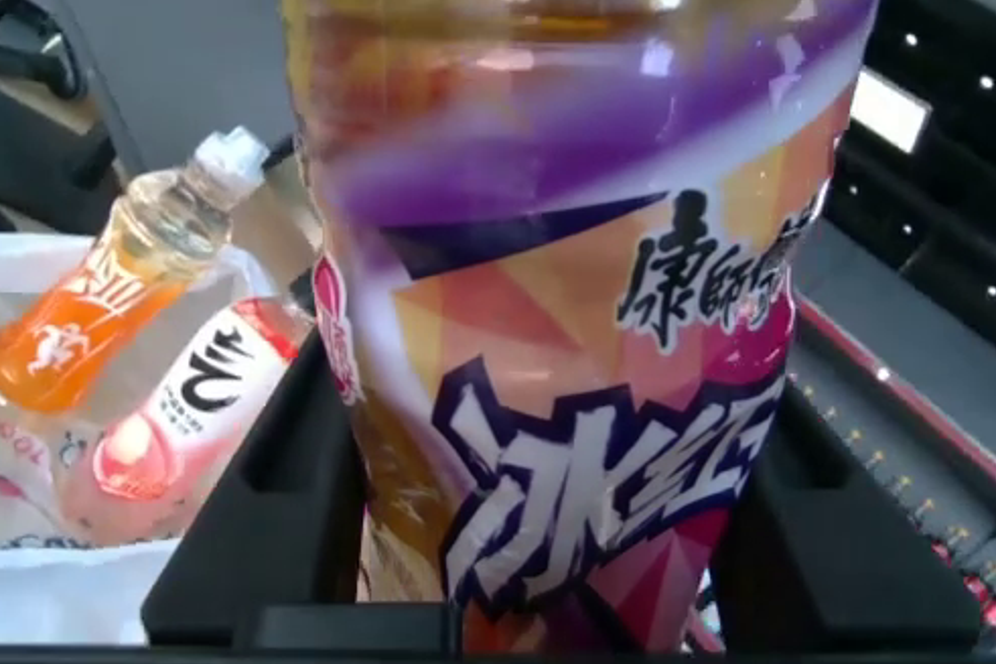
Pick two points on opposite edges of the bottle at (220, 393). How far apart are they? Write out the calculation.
True size ~ 17.5 cm
Edges: (88, 539), (297, 309)
Size in the image = sqrt((297 - 88)**2 + (539 - 309)**2) = 311 px
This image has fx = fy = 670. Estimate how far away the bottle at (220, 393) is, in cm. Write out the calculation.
Depth = focal length * true size / size in the image = 670 * 17.5 / 311 = 37.7 cm
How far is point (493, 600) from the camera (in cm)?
8.4
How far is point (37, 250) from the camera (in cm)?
41.9
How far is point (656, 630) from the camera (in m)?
0.09
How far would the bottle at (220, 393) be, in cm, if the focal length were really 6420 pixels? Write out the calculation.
Depth = focal length * true size / size in the image = 6420 * 17.5 / 311 = 361.3 cm
